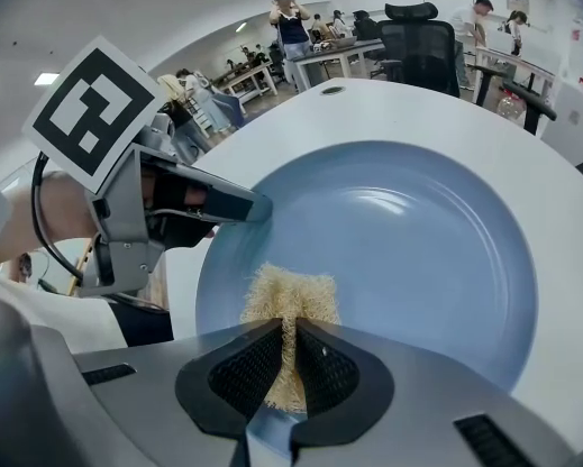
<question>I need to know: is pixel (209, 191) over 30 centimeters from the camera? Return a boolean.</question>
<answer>False</answer>
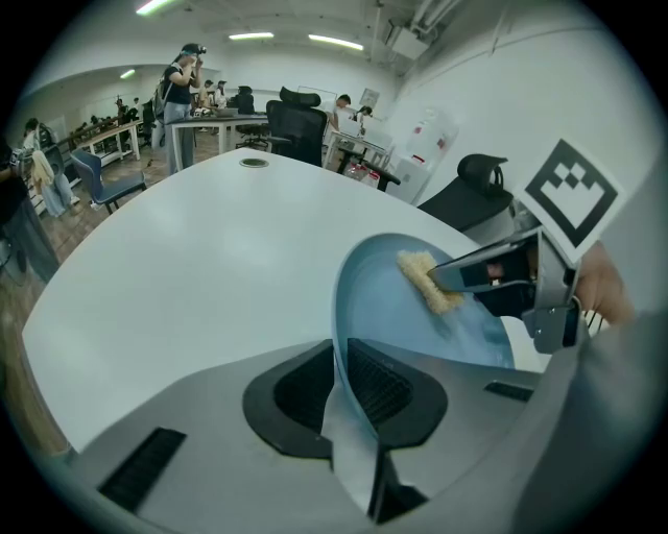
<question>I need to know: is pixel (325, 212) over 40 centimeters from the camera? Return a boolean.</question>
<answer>False</answer>
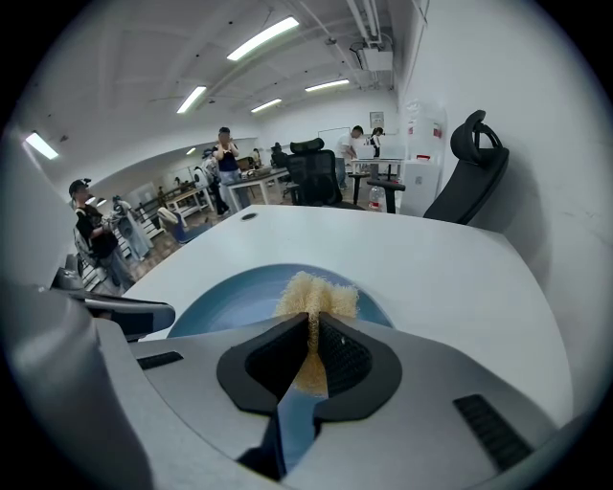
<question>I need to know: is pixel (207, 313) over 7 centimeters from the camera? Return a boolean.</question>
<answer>True</answer>
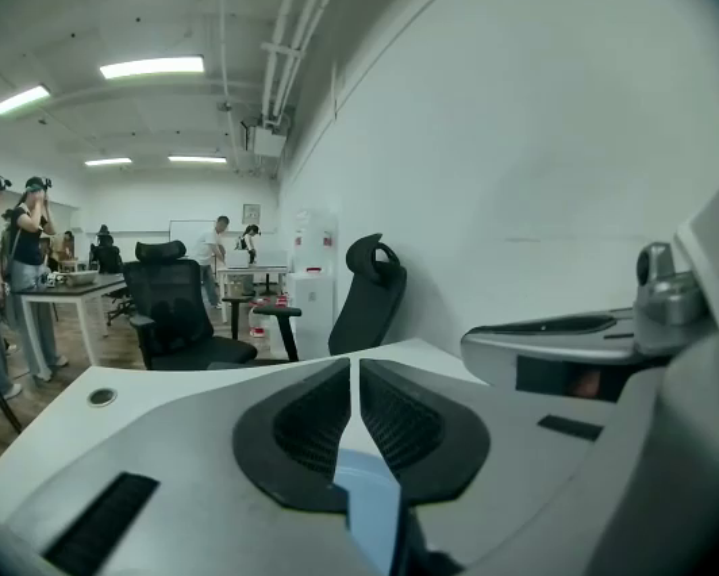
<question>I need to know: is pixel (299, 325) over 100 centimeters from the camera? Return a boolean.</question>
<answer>True</answer>
